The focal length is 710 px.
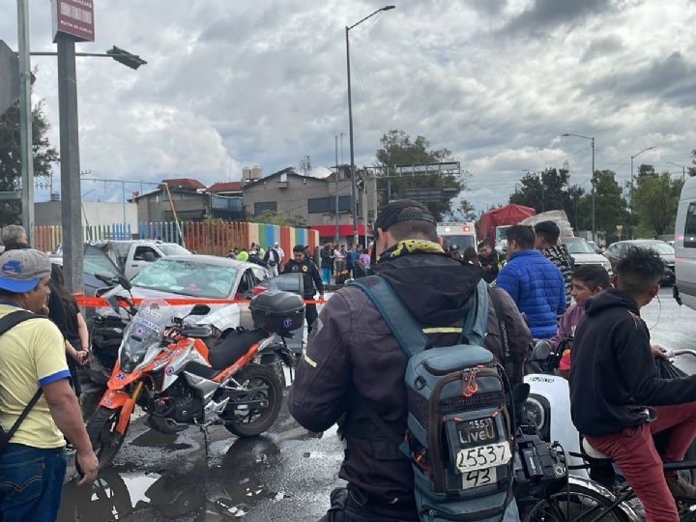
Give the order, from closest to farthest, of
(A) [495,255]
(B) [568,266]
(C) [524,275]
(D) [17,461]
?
(D) [17,461] → (C) [524,275] → (B) [568,266] → (A) [495,255]

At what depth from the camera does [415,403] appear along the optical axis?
2.22 m

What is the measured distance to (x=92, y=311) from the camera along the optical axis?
32.7 ft

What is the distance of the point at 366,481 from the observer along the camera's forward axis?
7.63 feet

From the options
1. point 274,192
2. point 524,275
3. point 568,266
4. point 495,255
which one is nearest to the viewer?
point 524,275

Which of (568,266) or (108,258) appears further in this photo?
(108,258)

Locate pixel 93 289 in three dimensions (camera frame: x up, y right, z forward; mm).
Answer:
(-455, -4064, 11119)

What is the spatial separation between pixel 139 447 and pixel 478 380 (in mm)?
4945

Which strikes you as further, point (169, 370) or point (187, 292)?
point (187, 292)

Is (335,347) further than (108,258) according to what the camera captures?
No

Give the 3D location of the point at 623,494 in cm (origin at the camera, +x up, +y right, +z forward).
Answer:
(-114, 134, 354)

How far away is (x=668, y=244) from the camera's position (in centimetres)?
2553

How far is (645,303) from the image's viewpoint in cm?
345

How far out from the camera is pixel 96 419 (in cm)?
535

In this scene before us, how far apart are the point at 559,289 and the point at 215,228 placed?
24354mm

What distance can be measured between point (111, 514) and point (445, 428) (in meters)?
3.42

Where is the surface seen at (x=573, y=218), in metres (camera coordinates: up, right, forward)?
(4.17, 22.34, 71.67)

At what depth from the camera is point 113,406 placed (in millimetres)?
5380

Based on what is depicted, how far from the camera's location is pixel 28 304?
309 centimetres

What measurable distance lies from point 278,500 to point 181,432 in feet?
7.31

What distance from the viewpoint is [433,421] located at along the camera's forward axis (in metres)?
2.15

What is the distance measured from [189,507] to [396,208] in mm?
3191

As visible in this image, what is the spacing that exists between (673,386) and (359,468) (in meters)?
1.65
